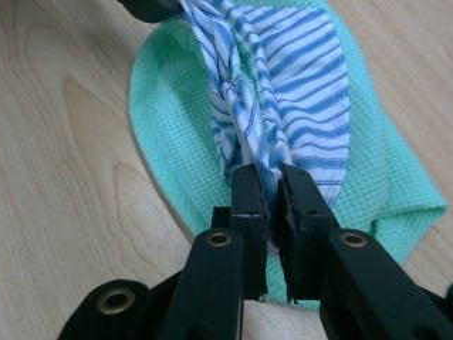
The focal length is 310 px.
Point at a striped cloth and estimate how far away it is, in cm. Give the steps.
Pixel: (270, 49)
Edges: (213, 113), (347, 80)
Span in the image = √((347 − 213)² + (113 − 80)²) = 138 px
Actual span ≈ 5.9 cm
Depth = focal length × actual span ÷ span in the image = 310 × 5.9 ÷ 138 = 13.3 cm
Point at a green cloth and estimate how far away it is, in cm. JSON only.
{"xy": [389, 205], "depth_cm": 14.4}
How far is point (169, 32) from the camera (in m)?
0.165
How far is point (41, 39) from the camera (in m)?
0.163
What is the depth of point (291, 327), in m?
0.127
